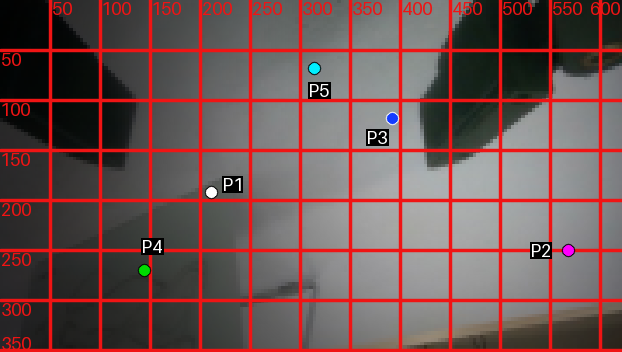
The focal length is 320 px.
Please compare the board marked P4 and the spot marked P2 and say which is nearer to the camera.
The board marked P4.
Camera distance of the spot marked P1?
20 centimeters.
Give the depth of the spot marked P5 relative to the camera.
15 centimeters.
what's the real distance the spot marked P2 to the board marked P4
32 centimeters.
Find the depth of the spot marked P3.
17 centimeters.
